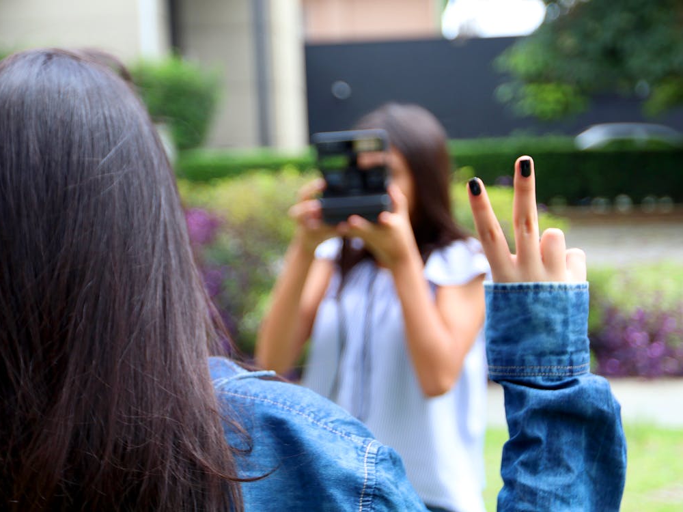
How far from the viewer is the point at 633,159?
1569 cm

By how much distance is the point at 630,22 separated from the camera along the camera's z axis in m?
13.6

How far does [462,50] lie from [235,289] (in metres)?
17.3

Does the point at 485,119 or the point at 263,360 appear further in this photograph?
the point at 485,119

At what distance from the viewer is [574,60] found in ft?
46.9

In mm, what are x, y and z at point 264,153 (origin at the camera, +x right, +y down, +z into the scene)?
(-1481, -1969, 14855)

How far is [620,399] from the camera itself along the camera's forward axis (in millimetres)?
4932

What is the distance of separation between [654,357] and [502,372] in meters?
5.15

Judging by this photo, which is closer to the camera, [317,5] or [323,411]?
[323,411]

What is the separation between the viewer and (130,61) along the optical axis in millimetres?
13453

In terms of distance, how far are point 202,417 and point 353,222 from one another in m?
1.02

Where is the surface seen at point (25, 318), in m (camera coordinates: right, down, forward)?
(-0.39, 0.08, 0.95)

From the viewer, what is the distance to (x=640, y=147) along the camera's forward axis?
15.9 metres

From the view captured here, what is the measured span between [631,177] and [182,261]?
16109 millimetres

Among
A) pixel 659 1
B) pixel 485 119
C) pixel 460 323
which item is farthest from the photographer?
pixel 485 119

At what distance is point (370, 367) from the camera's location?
1.97m

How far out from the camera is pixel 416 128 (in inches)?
85.1

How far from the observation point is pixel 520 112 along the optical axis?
20.7 meters

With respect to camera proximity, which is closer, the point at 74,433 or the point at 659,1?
the point at 74,433

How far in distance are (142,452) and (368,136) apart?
128 cm

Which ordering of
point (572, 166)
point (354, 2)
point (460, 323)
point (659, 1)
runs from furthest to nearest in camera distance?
point (354, 2)
point (572, 166)
point (659, 1)
point (460, 323)

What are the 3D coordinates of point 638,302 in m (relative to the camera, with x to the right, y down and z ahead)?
(2.41, 0.38, 6.20)

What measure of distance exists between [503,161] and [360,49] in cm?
788
